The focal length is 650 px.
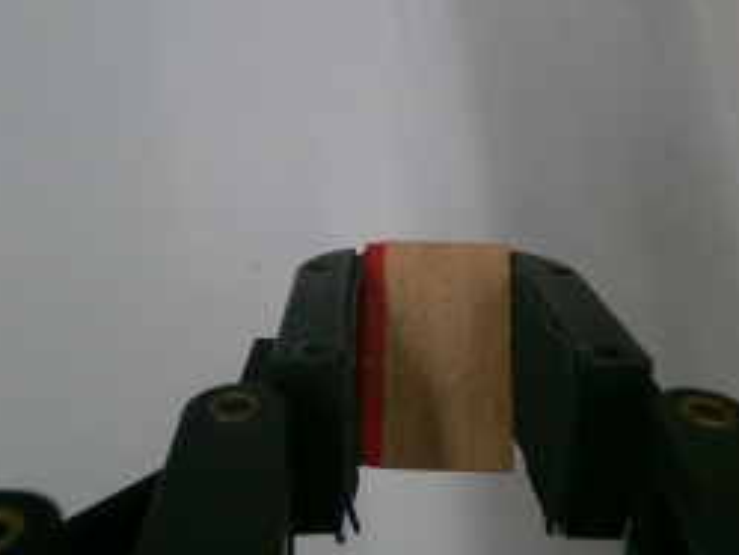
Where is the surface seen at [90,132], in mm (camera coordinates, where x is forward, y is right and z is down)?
(198, -87, -45)

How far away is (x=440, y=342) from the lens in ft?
0.269

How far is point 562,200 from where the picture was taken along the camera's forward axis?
196mm

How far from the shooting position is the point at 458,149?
0.198m

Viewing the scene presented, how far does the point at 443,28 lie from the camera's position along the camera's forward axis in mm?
205

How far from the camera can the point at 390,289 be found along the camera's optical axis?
83mm

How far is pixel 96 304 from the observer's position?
18.9 centimetres

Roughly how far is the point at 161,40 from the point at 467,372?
17.0 cm

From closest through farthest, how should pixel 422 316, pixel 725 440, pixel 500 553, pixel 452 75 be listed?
pixel 725 440, pixel 422 316, pixel 500 553, pixel 452 75

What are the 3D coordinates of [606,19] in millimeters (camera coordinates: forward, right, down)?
(206, 77, -84)

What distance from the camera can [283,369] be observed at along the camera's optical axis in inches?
2.71

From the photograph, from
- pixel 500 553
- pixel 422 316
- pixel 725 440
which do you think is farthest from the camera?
pixel 500 553

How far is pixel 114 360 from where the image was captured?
18.7 centimetres

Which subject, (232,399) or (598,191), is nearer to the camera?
(232,399)

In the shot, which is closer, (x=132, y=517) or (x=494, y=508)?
(x=132, y=517)

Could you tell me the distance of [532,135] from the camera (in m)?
0.199

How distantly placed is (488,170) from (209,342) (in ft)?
0.322

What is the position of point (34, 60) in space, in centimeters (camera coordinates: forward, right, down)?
(20.2, -10.7, -6.9)

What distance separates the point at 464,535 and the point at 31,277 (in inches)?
5.72

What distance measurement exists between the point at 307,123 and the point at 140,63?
57 millimetres

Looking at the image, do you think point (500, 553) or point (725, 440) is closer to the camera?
point (725, 440)
